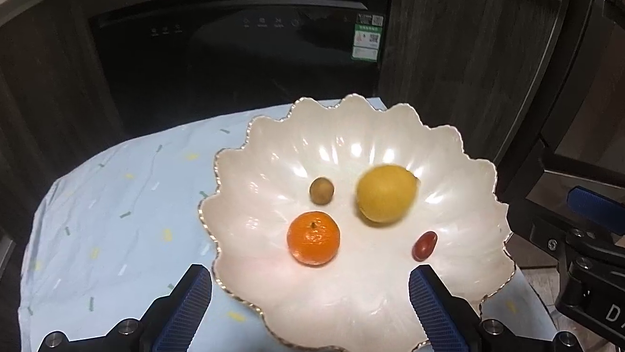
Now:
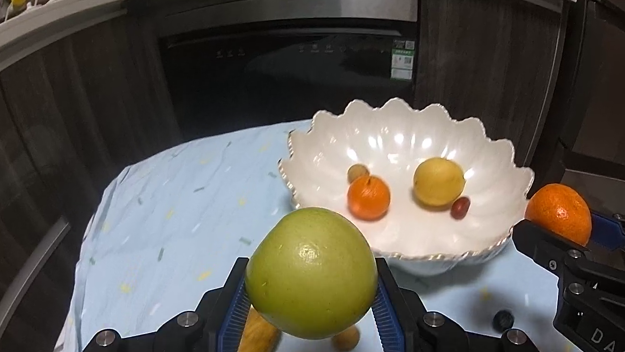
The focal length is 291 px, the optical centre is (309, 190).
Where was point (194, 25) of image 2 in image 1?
[126, 0]
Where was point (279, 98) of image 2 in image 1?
[222, 79]
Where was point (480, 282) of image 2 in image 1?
hidden
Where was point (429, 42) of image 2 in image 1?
[402, 16]
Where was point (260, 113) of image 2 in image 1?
[202, 96]
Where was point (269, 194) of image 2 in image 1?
[200, 224]
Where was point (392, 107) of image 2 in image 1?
[350, 105]
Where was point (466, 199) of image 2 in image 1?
[432, 235]
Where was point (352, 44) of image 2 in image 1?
[307, 18]
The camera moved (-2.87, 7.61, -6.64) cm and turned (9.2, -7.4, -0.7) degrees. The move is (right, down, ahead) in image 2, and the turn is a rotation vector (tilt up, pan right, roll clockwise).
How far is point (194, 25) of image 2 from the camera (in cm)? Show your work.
Match in image 1: (126, 0)
Lens distortion: too large to triangulate
Estimated depth ≈ 52.8 cm
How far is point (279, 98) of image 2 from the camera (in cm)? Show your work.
Match in image 1: (222, 79)
Lens distortion: too large to triangulate
Estimated depth ≈ 61.8 cm
